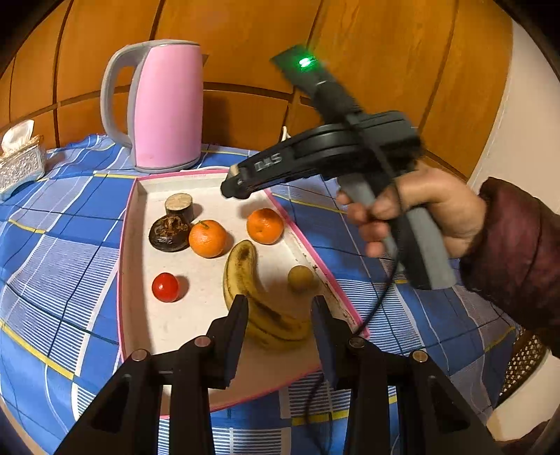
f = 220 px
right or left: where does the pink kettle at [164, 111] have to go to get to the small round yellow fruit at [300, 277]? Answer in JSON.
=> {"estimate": "right"}
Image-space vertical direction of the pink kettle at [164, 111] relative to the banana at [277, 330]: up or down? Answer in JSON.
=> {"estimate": "up"}
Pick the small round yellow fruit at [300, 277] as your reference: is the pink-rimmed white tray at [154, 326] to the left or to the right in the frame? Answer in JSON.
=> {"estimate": "left"}
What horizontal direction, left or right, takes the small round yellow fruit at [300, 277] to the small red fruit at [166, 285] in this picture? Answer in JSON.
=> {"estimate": "left"}
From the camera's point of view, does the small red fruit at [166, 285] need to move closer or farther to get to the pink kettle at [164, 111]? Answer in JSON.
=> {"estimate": "farther"}
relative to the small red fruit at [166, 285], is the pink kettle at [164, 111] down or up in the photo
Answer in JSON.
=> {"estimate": "up"}
